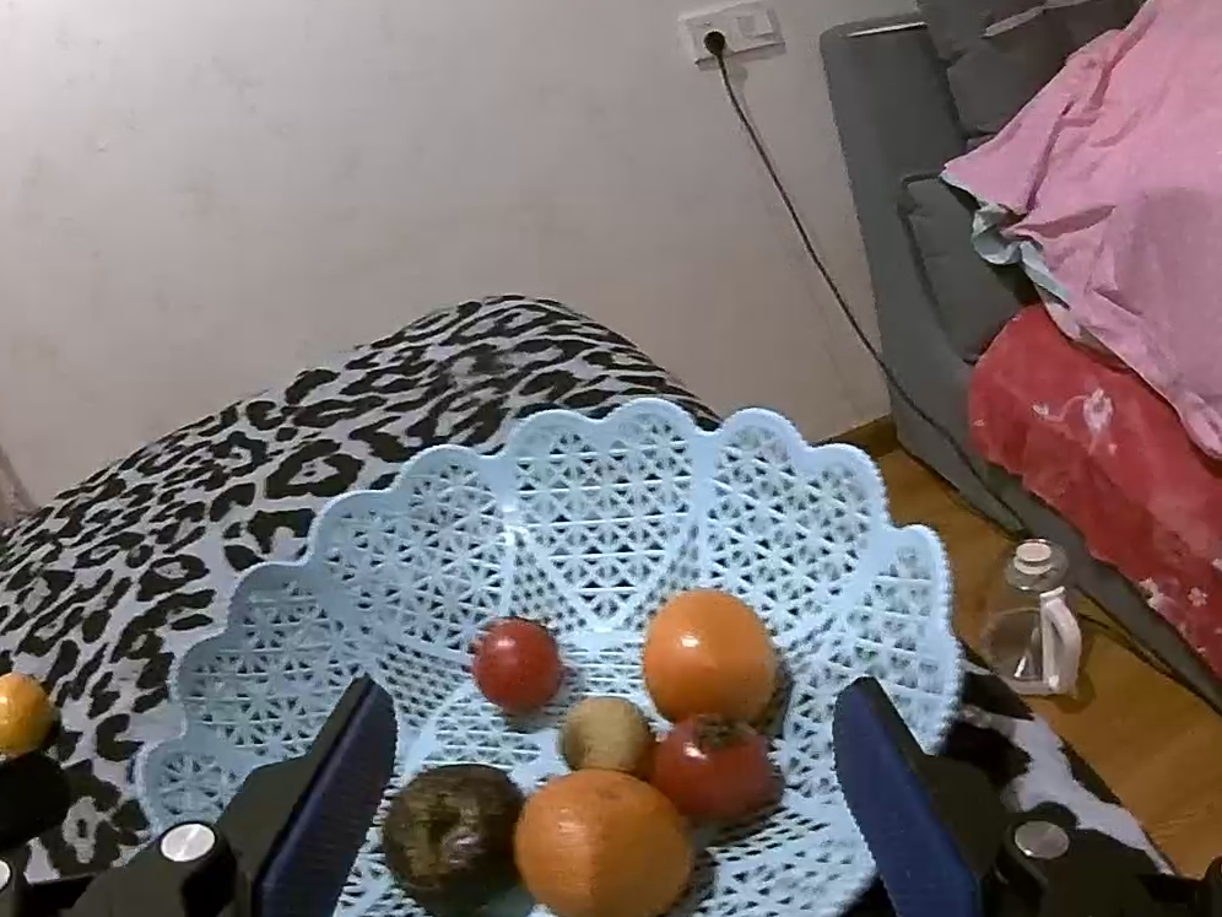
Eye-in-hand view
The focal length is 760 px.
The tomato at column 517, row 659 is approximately 2.8 cm in width.
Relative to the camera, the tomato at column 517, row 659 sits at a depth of 22.0 cm.
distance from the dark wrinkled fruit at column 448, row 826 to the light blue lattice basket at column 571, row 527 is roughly 12.3 cm
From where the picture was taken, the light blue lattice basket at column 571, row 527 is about 27.0 cm away.
